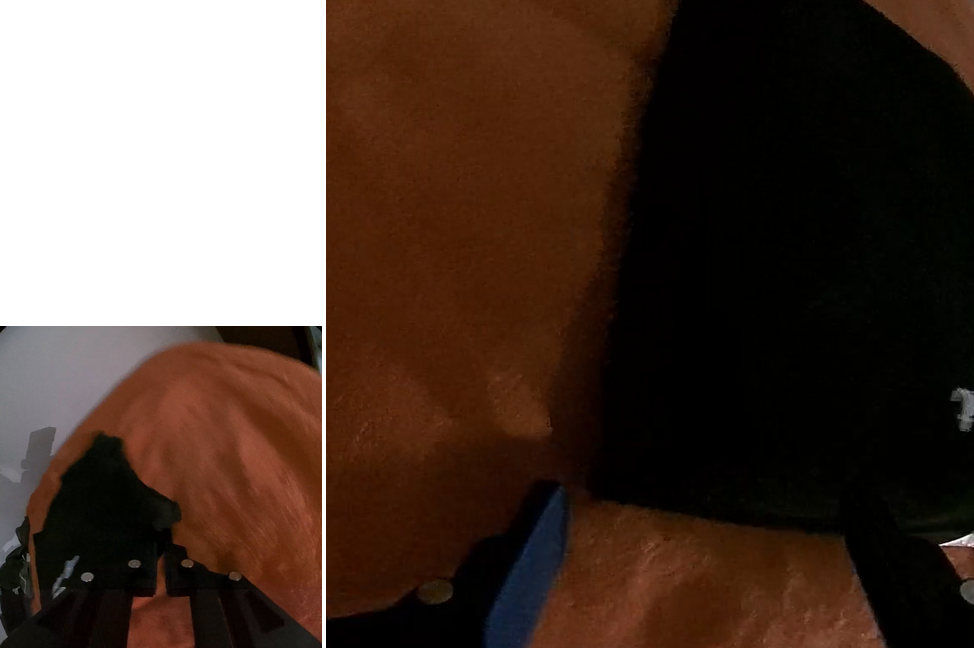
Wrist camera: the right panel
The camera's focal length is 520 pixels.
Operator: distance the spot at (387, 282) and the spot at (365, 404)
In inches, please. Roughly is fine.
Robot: about 1in
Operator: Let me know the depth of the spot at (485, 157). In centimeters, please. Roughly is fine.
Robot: about 12cm
